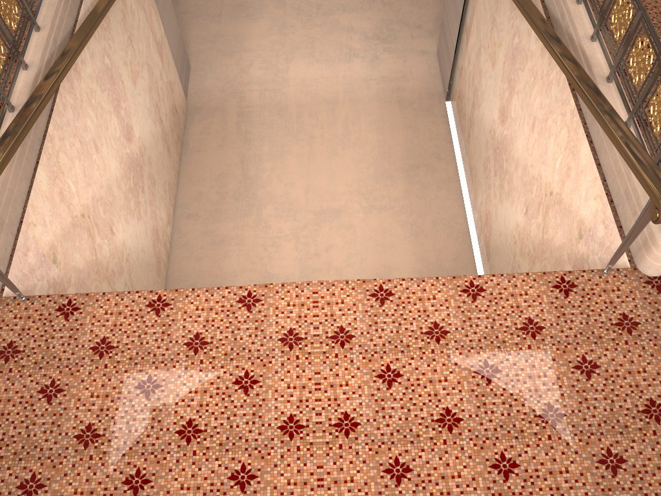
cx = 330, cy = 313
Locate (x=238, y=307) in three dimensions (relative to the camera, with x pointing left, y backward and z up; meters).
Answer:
(0.57, -3.52, 0.03)

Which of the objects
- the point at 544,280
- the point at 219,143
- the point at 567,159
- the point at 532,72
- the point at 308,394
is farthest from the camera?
the point at 219,143

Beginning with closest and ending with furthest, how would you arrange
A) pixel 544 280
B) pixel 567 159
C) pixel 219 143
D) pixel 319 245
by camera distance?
pixel 544 280 < pixel 567 159 < pixel 319 245 < pixel 219 143

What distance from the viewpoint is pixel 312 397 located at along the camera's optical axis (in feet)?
10.6

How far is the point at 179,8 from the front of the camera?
32.0 feet

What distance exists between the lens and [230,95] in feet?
28.6

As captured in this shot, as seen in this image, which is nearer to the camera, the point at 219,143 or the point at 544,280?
the point at 544,280

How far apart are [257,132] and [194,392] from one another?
5.95 metres

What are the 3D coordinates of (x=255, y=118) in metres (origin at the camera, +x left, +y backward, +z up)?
(1.11, -8.46, 2.90)

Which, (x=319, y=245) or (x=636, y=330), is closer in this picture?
(x=636, y=330)

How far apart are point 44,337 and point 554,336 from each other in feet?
10.1

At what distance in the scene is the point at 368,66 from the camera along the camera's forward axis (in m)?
8.93

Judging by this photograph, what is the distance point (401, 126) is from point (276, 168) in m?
1.95

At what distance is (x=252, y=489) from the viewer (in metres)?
3.00

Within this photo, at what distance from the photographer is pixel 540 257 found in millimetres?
5119

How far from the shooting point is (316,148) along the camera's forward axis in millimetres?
8146

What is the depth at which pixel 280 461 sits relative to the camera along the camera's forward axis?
10.1 feet

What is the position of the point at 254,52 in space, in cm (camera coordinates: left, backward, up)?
(122, -916, 420)

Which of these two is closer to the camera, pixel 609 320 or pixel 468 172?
pixel 609 320

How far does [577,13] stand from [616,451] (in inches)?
131

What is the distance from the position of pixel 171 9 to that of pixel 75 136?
14.2 ft

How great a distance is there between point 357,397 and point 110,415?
140 centimetres

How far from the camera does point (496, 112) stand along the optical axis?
6238 mm
